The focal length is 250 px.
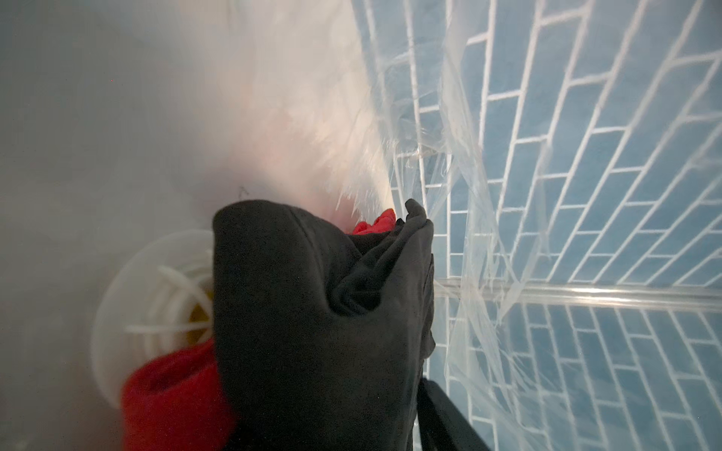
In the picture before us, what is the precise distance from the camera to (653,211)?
0.377m

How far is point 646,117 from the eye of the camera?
0.289 meters

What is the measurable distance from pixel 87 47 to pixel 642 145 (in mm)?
496

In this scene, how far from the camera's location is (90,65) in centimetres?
6.5

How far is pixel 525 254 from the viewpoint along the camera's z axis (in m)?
0.508

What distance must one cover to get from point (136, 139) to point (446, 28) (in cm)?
31.0

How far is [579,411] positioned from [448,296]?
11.44 inches

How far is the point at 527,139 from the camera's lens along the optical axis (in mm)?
336

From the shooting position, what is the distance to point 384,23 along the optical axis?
27.2 cm

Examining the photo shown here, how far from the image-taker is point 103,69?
0.220ft

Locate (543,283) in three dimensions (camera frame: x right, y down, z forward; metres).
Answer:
(0.428, 0.087, 0.568)

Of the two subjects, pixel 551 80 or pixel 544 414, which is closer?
pixel 551 80

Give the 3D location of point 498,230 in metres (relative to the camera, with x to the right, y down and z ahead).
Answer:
(0.274, -0.019, 0.475)

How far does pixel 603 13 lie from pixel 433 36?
0.149m

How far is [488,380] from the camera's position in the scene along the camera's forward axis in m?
0.520

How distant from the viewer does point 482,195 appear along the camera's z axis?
420 millimetres

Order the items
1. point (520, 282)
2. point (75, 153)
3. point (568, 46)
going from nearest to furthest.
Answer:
point (75, 153) < point (568, 46) < point (520, 282)

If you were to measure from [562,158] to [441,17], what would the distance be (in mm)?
239

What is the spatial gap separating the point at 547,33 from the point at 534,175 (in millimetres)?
175

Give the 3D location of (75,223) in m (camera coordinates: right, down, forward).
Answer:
(-0.068, -0.004, 0.062)

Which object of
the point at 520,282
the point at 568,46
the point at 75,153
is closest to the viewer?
the point at 75,153

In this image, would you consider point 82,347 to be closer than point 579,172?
Yes
